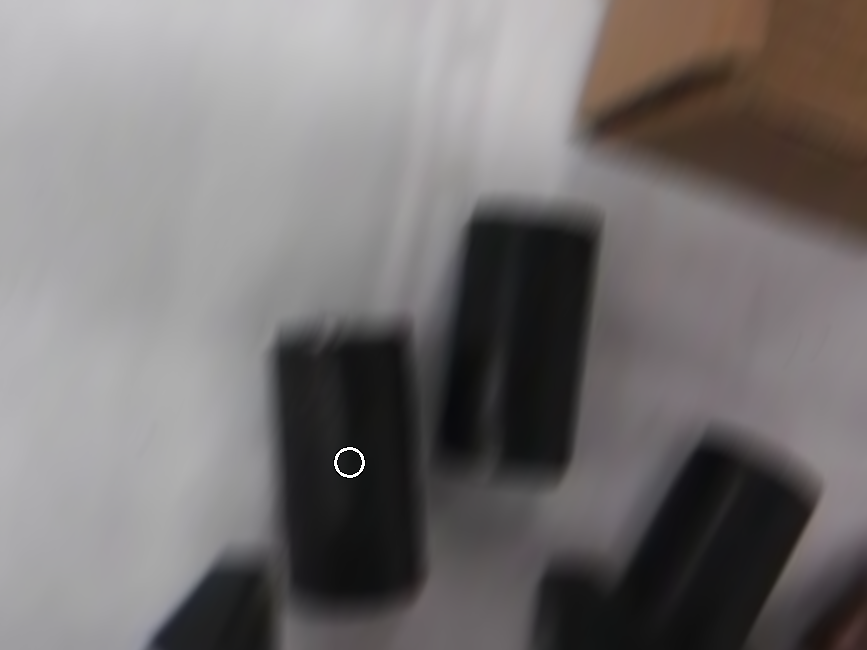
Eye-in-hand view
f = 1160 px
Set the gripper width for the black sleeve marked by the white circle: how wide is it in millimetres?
My estimate is 17 millimetres.
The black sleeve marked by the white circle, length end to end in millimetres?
Probably 34 millimetres.
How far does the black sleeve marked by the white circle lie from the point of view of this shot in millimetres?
The depth is 141 millimetres.
